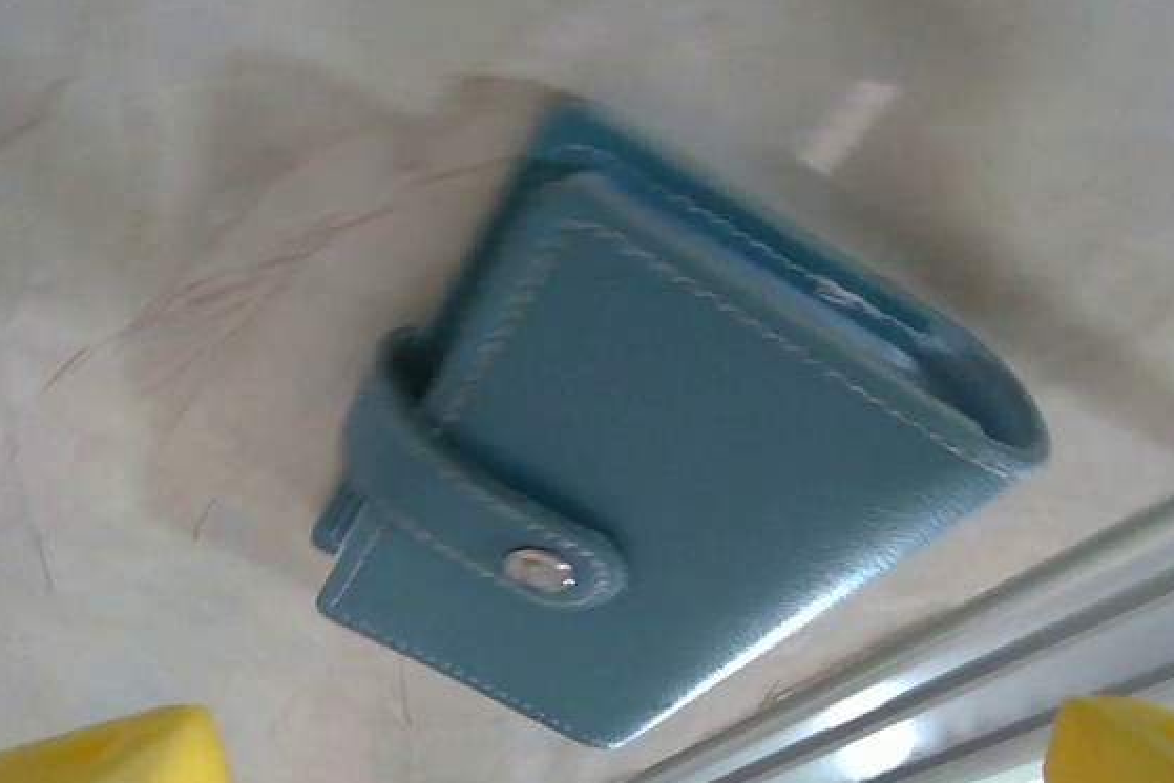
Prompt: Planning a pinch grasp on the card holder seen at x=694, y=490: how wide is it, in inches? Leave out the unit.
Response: 2.9

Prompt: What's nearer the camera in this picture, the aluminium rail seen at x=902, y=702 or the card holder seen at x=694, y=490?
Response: card holder

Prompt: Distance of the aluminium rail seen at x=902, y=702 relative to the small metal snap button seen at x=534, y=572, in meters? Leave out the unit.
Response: 0.109

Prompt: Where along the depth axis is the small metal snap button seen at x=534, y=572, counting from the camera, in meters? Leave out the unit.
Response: 0.121

